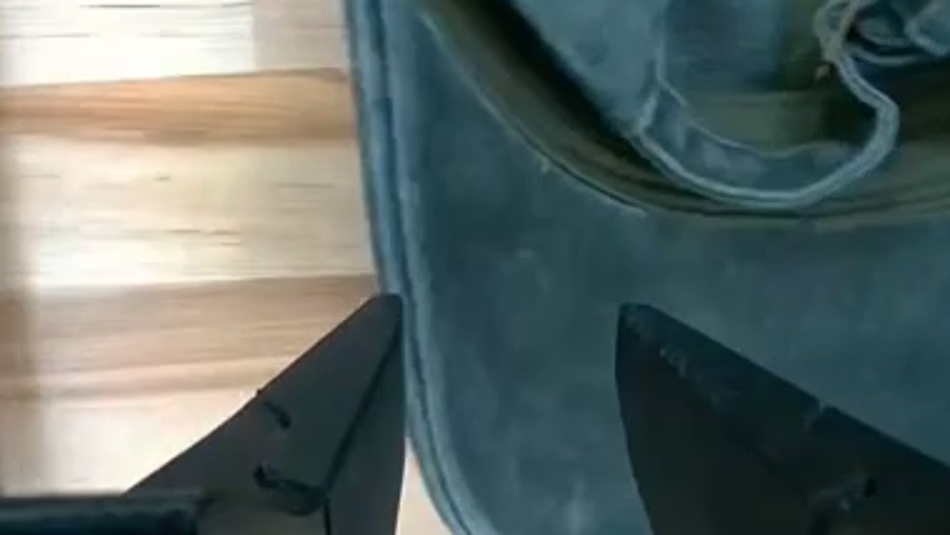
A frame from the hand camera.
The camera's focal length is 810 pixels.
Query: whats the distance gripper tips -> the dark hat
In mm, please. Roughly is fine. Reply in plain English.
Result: roughly 86 mm
